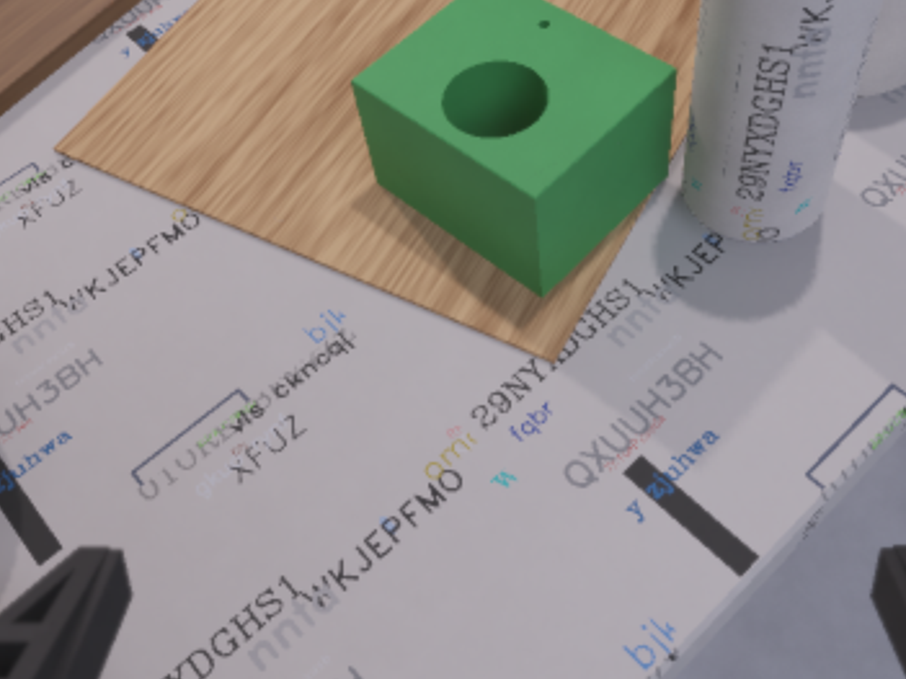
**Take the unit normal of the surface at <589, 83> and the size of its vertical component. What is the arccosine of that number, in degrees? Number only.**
0

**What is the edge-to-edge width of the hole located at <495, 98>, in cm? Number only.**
3.7

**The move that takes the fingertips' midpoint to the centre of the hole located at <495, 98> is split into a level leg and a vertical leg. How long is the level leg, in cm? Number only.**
20.9

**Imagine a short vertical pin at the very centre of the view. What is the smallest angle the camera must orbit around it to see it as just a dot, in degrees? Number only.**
32

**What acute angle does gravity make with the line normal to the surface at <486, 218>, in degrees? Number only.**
90

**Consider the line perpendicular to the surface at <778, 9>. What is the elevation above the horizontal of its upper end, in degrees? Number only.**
0

